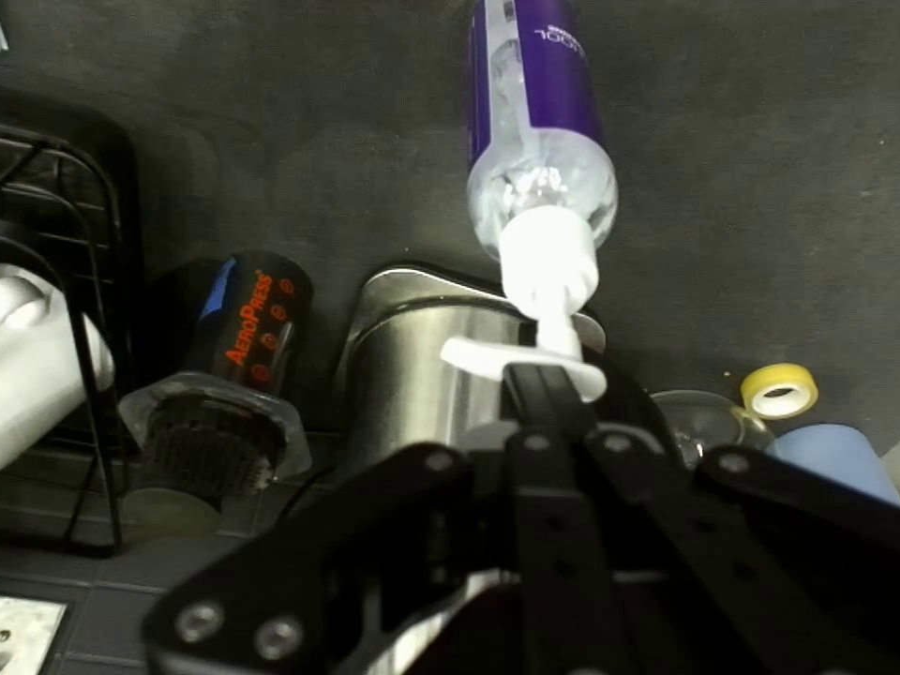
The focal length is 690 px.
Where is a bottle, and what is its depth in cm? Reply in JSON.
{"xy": [541, 176], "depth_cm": 19.6}
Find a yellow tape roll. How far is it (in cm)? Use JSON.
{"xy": [778, 390], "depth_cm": 47.9}
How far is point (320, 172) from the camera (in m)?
0.388
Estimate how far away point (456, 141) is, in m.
0.365
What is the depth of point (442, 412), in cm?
40.0
